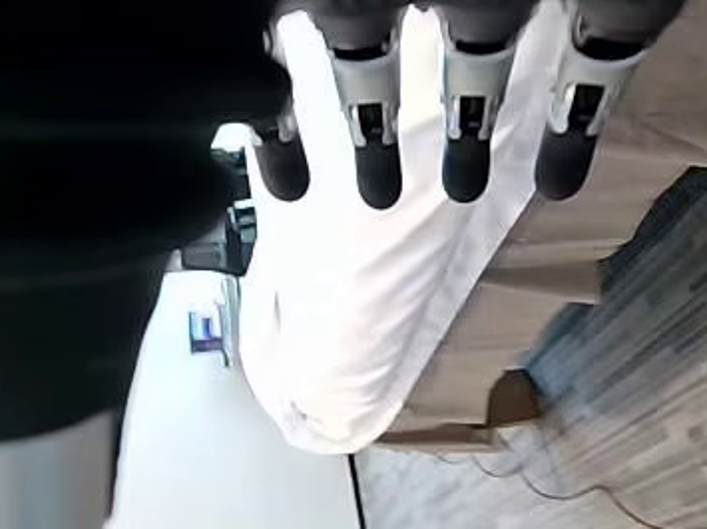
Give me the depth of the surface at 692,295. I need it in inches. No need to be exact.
Relative to the camera, the surface at 692,295 sits at a depth of 38 in.
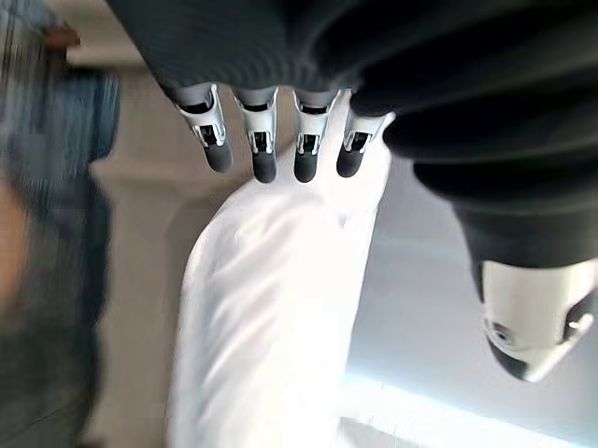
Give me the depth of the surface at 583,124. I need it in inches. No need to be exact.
Relative to the camera, the surface at 583,124 sits at a depth of 2 in.
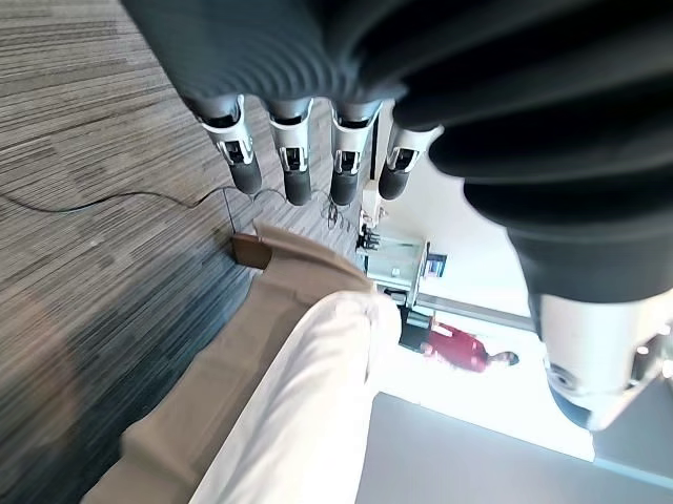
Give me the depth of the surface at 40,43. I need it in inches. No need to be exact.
Relative to the camera, the surface at 40,43 sits at a depth of 23 in.
